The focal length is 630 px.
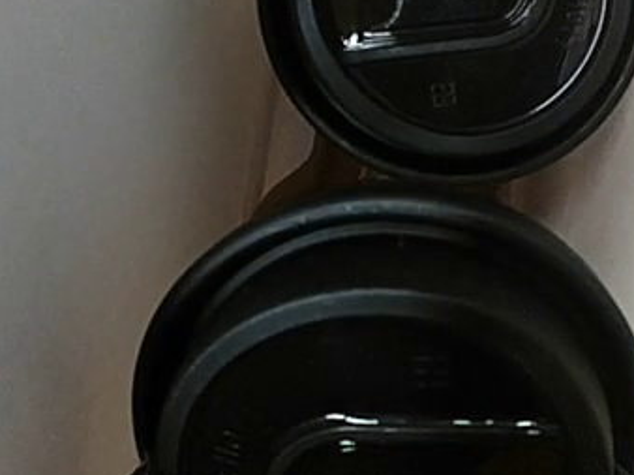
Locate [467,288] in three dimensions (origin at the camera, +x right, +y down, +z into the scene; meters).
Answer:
(0.019, 0.007, 0.079)

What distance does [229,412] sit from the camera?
0.083 meters

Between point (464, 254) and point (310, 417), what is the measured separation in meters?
0.031

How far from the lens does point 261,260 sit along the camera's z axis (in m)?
0.091

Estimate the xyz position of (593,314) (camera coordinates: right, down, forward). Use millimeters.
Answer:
(41, 12, 88)

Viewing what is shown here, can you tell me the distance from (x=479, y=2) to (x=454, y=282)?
84mm

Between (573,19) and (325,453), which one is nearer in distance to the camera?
(325,453)

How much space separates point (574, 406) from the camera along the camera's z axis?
75 millimetres

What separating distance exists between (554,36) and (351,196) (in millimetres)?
78

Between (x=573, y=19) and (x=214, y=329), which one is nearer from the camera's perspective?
(x=214, y=329)

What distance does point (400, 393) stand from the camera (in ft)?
0.260

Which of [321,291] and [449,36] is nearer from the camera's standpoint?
[321,291]

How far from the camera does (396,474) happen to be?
8.2 cm

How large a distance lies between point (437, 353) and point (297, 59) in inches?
3.67

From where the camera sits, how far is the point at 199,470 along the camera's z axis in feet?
0.279

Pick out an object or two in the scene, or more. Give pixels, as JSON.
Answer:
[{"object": "tan paper bag", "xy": [21, 83]}]

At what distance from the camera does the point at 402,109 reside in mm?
146

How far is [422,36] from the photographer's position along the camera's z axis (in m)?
0.140
